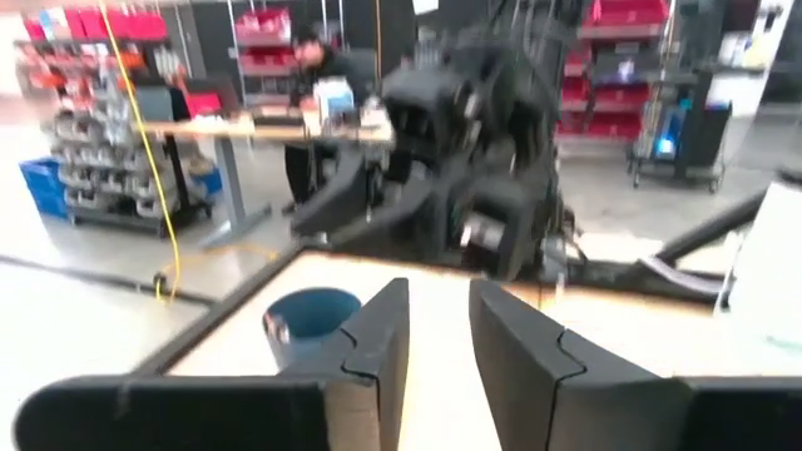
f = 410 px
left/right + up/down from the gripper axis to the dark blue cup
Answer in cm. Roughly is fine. Needs 10 centimeters to the left and 15 centimeters down to point at the dark blue cup.
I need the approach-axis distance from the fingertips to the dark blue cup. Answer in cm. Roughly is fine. 22 centimeters ahead.
